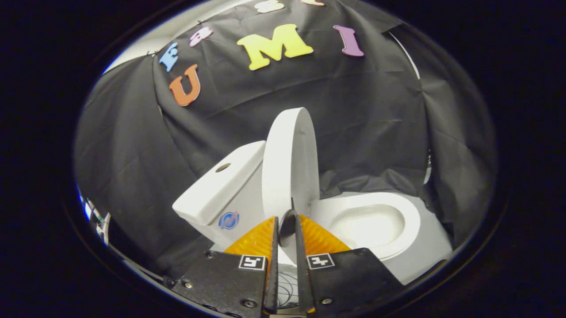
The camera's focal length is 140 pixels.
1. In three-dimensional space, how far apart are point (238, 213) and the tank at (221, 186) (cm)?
8.3 centimeters.
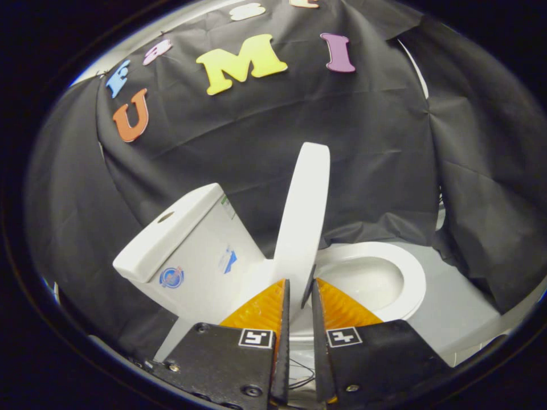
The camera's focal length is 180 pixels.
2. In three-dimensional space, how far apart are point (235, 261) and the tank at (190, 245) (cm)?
16.8 centimeters.
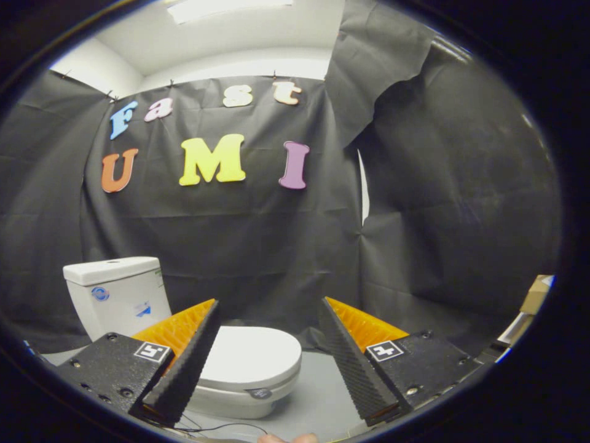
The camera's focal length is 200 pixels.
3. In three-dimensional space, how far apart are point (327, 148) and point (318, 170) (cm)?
16.2 centimeters.
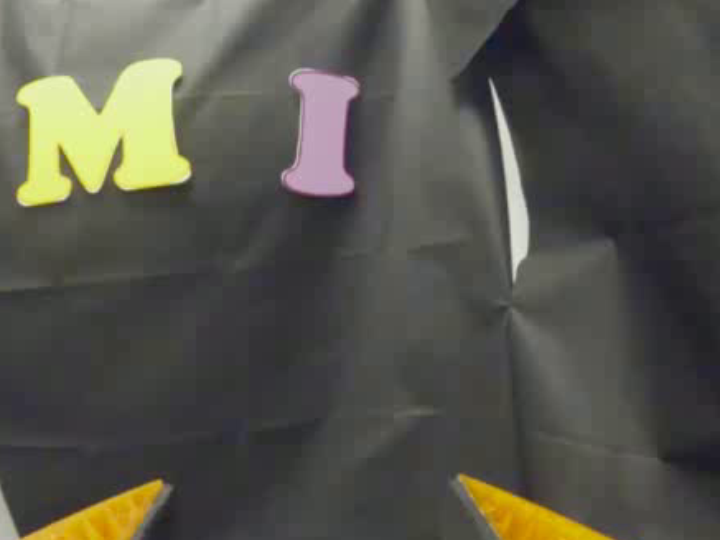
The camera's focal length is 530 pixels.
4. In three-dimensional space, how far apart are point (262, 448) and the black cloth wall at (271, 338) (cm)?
28.1 centimeters.
